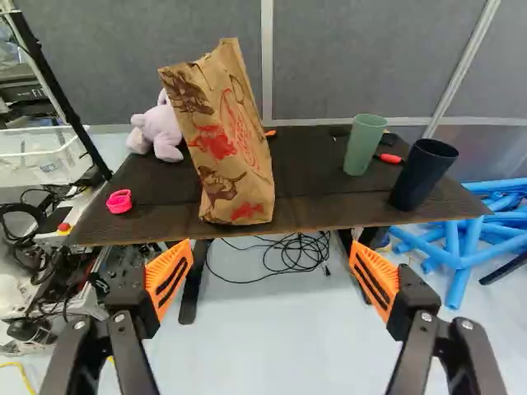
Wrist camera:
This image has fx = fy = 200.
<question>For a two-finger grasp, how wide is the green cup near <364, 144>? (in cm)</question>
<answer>That'd be about 7.8 cm.</answer>
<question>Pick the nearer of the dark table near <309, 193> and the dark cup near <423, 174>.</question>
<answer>The dark cup is nearer.</answer>
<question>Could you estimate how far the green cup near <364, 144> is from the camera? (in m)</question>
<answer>About 0.556 m.</answer>
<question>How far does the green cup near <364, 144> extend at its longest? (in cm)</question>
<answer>18.4 cm, roughly.</answer>
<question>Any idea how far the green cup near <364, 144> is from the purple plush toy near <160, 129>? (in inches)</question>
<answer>Roughly 24.9 in in a straight line.</answer>
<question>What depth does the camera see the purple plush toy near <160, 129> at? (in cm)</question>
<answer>About 63.4 cm.</answer>
